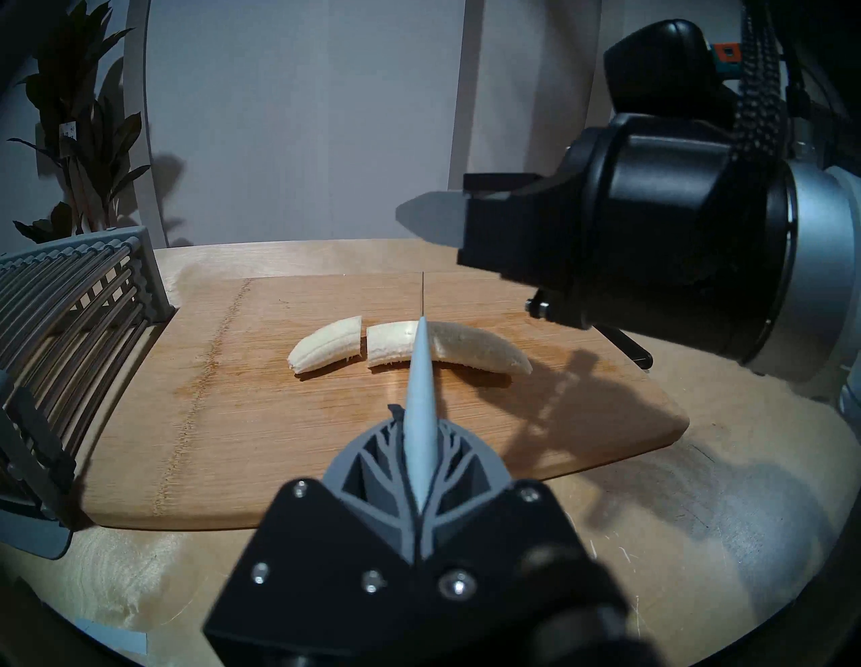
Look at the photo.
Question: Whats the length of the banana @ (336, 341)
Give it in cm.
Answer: 5 cm.

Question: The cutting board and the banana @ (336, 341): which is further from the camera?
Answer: The banana.

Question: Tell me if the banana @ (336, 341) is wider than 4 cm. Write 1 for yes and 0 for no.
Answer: 0

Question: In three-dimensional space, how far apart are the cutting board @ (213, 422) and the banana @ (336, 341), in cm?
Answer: 9 cm.

